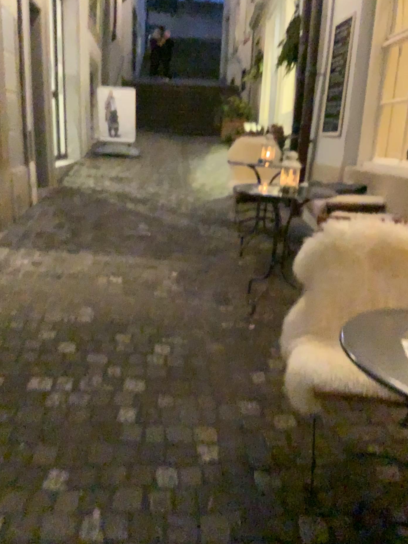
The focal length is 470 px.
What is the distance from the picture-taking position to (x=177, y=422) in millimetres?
1932

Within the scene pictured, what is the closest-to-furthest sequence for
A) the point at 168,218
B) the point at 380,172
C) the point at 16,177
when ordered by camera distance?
the point at 380,172 < the point at 16,177 < the point at 168,218

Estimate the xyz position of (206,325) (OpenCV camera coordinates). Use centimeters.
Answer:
(1, 31, 272)

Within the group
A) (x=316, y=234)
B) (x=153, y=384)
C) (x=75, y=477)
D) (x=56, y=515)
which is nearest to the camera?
(x=56, y=515)

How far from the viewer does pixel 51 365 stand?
2.21 metres

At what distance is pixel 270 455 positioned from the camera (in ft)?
5.90

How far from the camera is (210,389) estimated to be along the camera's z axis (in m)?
2.16

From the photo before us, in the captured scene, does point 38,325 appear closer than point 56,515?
No

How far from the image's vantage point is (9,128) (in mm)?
3923

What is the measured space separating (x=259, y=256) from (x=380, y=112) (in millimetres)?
1624

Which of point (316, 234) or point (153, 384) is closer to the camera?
point (316, 234)

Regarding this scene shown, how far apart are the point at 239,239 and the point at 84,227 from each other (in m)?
1.38

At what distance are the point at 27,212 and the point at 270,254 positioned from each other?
8.38 ft

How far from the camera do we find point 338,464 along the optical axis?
176cm

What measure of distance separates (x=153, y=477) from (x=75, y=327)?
3.63 ft

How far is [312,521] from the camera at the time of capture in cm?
151

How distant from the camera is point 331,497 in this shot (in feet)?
5.28

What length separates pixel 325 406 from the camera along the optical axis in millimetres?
1888

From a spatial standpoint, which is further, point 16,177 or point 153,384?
point 16,177

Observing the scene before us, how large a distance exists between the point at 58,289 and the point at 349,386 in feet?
6.75

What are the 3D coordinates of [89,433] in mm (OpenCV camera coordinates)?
(-442, 621, 1819)

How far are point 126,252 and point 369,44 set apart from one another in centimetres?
256

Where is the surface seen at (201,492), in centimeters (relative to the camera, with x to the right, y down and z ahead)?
(-1, 75, 161)
